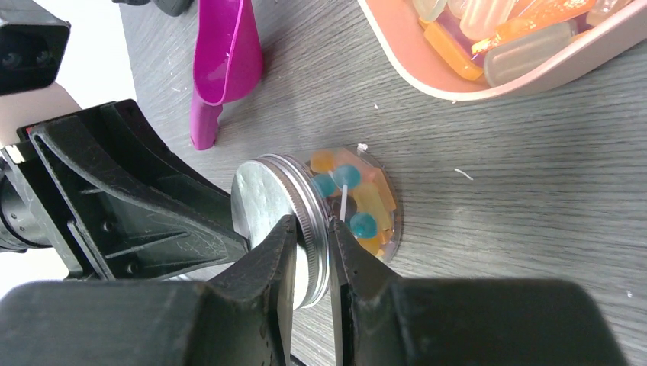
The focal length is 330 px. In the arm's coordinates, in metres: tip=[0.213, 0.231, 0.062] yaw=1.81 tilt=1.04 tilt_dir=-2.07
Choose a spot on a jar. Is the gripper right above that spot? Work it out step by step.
Jar: pixel (308, 183)
Going straight down, the gripper lands at: (366, 211)
Error right in the picture ≈ -0.008 m
Error up in the picture ≈ 0.018 m
Picture right, in the arm's axes = (cos(yaw), sin(yaw)) = (cos(1.81), sin(1.81)) = (-0.237, 0.972)
Picture up, in the arm's axes = (-sin(yaw), cos(yaw)) = (-0.972, -0.237)
Move = error right × picture right + error up × picture up = -0.008 × (-0.237, 0.972) + 0.018 × (-0.972, -0.237) = (-0.016, -0.012) m
New position = tip + move = (0.213, 0.231) + (-0.016, -0.012) = (0.197, 0.219) m
Length of the move = √((-0.016)² + (-0.012)²) = 0.02000 m
Lined up (within 0.02 m)? 0.02000 ≥ 0.02, so no
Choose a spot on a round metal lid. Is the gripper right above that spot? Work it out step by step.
Round metal lid: pixel (272, 191)
Going straight down, the gripper lands at: (366, 211)
Error right in the picture ≈ -0.020 m
Error up in the picture ≈ 0.013 m
Picture right, in the arm's axes = (cos(yaw), sin(yaw)) = (cos(1.81), sin(1.81)) = (-0.237, 0.972)
Picture up, in the arm's axes = (-sin(yaw), cos(yaw)) = (-0.972, -0.237)
Move = error right × picture right + error up × picture up = -0.020 × (-0.237, 0.972) + 0.013 × (-0.972, -0.237) = (-0.008, -0.023) m
New position = tip + move = (0.213, 0.231) + (-0.008, -0.023) = (0.205, 0.208) m
Length of the move = √((-0.008)² + (-0.023)²) = 0.024 m
Lined up (within 0.02 m)? 0.024 ≥ 0.02, so no
